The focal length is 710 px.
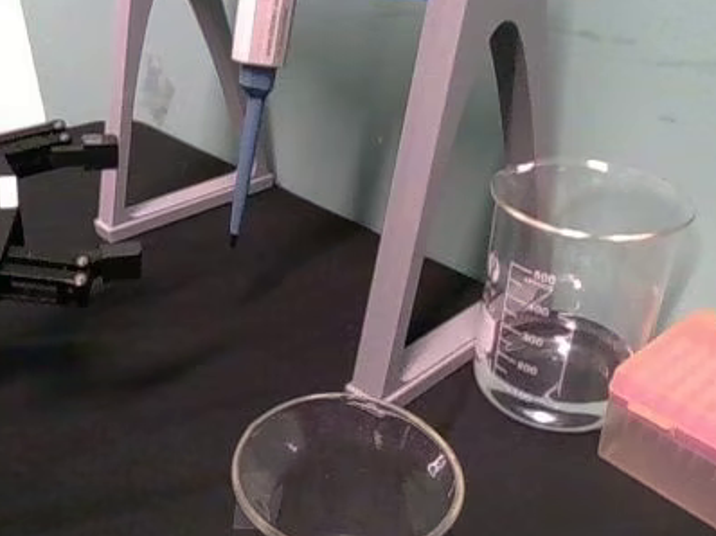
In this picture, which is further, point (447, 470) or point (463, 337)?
point (463, 337)

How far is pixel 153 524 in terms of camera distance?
1.016 feet

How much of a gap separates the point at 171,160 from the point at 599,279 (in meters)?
0.483

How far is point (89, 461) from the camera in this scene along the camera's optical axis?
34.0 cm

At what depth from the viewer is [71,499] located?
1.047 feet

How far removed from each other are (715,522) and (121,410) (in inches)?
11.49

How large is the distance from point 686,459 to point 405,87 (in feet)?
0.974

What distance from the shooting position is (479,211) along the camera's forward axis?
0.492 metres

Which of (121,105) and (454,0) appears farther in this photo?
(121,105)

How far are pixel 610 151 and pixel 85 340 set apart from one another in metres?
0.328

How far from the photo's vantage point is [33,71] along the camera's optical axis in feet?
3.241

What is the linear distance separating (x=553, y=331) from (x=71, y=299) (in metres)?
0.224

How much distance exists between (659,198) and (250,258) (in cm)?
28.3

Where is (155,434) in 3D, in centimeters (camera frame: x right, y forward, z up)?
(-10.5, 35.8, -8.6)

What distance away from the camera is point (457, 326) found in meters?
0.431

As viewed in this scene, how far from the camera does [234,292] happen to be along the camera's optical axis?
1.579 ft

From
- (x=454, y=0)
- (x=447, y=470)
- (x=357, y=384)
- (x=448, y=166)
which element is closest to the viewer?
(x=447, y=470)

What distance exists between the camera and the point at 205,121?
0.705 metres

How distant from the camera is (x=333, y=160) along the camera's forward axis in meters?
0.580

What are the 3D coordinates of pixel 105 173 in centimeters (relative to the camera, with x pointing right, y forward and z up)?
(-19.3, 53.0, 7.2)

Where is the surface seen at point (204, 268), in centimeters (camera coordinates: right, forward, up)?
(-11.2, 50.7, -0.1)

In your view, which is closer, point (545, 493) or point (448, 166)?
point (545, 493)

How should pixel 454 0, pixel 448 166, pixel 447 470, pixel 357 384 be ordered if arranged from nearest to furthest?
1. pixel 447 470
2. pixel 454 0
3. pixel 357 384
4. pixel 448 166
